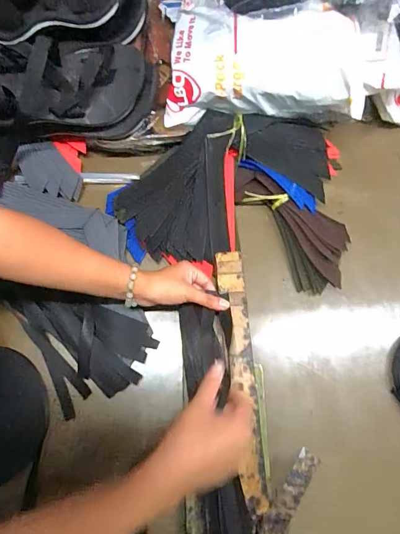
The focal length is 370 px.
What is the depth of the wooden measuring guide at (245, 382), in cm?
48.5
